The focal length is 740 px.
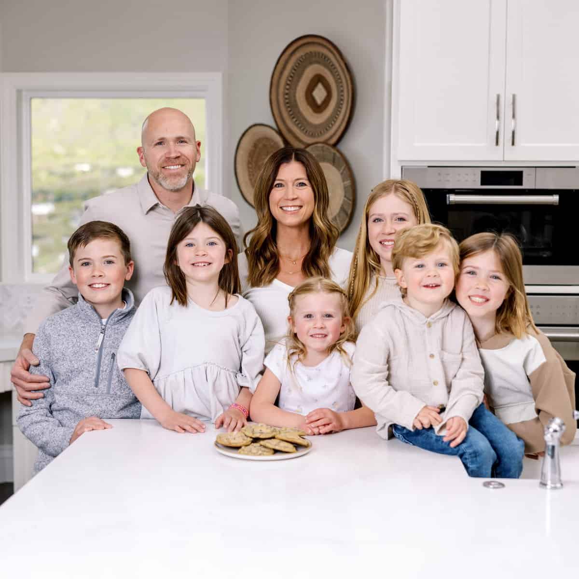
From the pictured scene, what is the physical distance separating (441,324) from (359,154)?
2432 mm

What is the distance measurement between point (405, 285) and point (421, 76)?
1592mm

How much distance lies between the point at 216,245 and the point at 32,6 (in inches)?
116

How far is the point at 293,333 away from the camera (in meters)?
2.02

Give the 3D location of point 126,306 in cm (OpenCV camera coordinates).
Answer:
(-49, 5, 221)

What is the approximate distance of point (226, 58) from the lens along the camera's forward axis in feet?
14.1

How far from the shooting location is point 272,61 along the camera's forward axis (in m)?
4.24

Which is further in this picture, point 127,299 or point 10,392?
point 10,392

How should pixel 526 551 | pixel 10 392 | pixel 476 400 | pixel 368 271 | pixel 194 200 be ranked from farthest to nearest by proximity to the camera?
pixel 10 392, pixel 194 200, pixel 368 271, pixel 476 400, pixel 526 551

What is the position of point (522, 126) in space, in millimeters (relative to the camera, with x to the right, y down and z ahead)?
(994, -698, 3141)

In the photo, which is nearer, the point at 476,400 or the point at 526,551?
the point at 526,551

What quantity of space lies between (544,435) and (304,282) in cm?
75

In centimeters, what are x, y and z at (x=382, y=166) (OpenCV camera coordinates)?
(51, -67, 403)

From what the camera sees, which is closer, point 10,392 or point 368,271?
point 368,271

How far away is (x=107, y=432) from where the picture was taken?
187 centimetres

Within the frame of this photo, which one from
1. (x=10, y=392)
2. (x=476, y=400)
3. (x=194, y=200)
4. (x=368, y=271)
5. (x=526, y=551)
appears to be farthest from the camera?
(x=10, y=392)

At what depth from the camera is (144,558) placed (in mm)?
1091

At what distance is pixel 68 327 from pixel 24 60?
2682 mm

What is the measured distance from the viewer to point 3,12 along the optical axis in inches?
167

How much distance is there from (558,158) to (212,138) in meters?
2.02

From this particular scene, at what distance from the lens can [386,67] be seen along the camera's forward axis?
3354 mm

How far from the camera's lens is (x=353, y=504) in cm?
132

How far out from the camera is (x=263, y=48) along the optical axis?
4242mm
